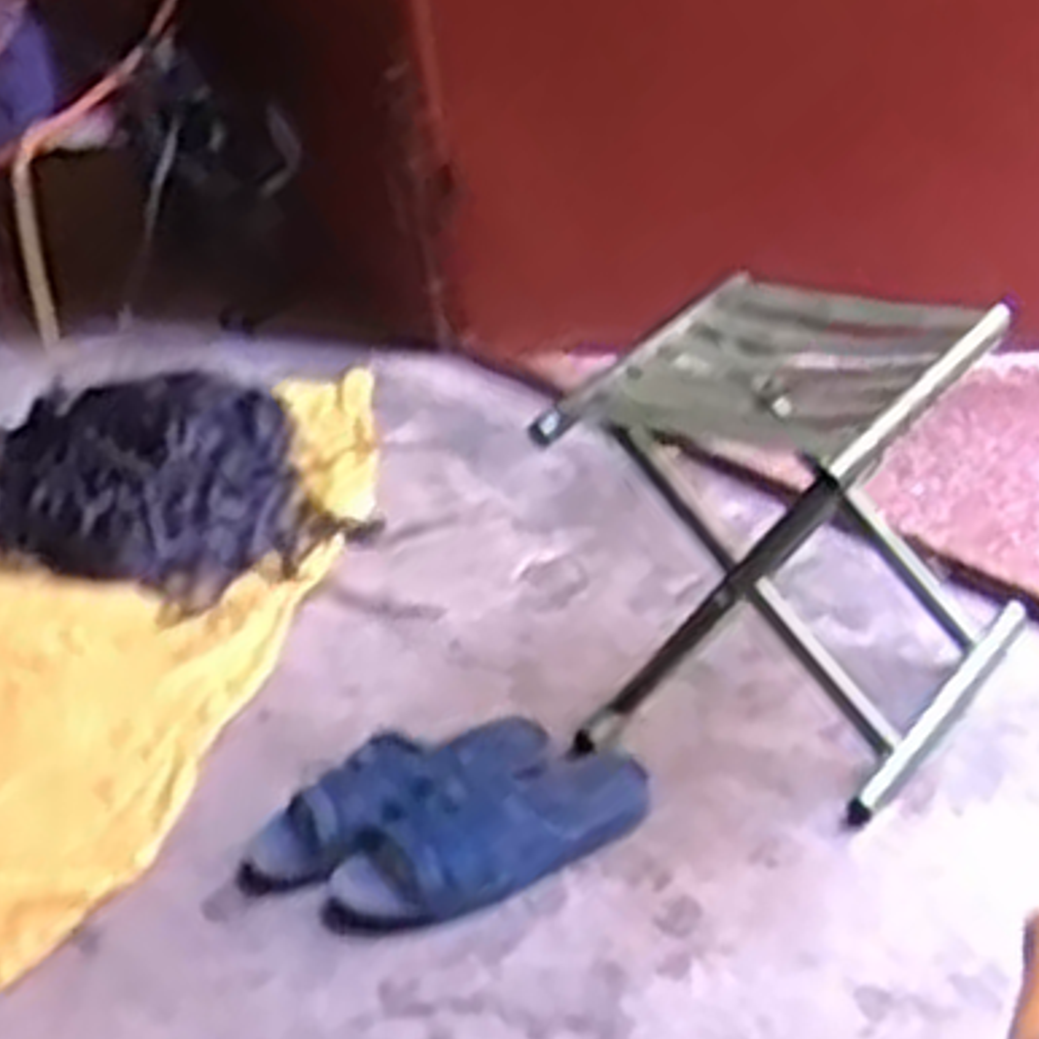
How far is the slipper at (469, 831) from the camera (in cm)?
147.5
